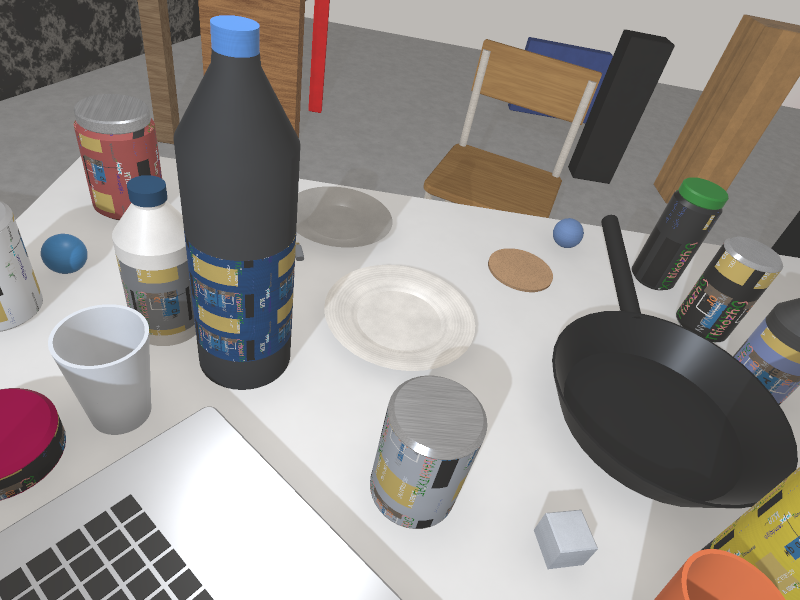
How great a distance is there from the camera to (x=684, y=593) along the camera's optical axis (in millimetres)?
326

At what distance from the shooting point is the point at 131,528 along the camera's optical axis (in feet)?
1.287

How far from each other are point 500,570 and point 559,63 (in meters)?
1.809

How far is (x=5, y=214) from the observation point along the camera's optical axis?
1.565 ft

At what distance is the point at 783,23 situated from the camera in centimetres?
262.2

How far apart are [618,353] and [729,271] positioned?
0.156m

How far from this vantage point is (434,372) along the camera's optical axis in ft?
1.871

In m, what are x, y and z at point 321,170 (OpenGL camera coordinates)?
(-0.395, 0.651, -2.733)

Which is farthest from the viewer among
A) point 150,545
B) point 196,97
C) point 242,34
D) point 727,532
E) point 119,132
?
point 119,132

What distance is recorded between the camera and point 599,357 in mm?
624

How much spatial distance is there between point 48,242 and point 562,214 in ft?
8.441

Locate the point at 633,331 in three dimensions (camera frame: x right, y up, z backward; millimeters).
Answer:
(272, -37, -632)

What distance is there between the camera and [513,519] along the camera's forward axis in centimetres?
46.1

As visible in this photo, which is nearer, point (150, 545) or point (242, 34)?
point (242, 34)

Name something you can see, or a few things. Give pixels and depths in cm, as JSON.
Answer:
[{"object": "bottle", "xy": [155, 262], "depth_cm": 47.0}, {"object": "jar", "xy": [115, 148], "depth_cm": 60.5}]

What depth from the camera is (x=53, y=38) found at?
2857 mm

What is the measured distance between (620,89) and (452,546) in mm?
2907

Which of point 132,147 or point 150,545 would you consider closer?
point 150,545
